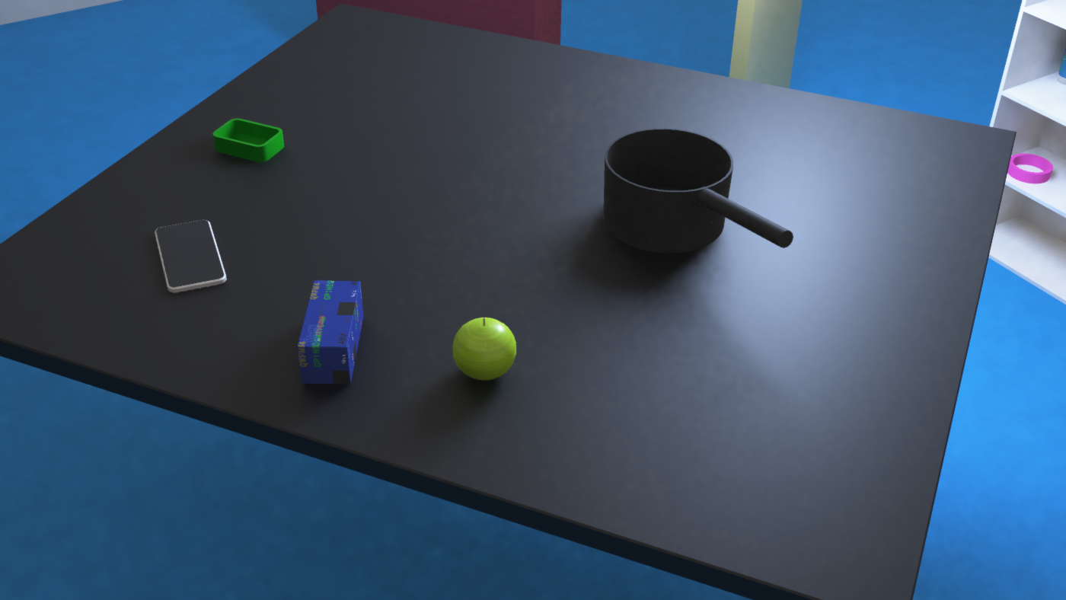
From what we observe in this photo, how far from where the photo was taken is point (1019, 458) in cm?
228.8

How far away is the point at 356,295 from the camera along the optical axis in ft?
4.71

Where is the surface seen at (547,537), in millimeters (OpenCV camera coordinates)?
(26, 410, 2114)

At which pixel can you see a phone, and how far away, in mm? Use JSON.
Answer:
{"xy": [189, 256], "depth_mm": 1578}

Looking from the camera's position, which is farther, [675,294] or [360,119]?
[360,119]

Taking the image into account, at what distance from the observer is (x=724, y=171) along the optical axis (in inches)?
65.13

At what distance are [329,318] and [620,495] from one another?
1.298 feet

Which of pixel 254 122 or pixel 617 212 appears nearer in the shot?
pixel 617 212

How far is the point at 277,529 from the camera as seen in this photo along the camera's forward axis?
6.960 feet

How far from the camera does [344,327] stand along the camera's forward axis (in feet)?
4.54

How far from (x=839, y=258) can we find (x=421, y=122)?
2.232ft

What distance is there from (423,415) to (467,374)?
0.07 meters

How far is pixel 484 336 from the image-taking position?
1.36 meters

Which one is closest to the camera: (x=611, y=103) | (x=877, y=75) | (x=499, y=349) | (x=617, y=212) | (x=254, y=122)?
(x=499, y=349)

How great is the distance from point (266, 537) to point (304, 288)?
2.393 feet

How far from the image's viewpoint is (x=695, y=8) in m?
3.98

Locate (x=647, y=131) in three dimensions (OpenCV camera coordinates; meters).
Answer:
(0.158, -0.232, 1.687)

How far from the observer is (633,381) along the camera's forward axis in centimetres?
139.9

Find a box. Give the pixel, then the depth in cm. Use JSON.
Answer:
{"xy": [330, 333], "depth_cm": 137.7}
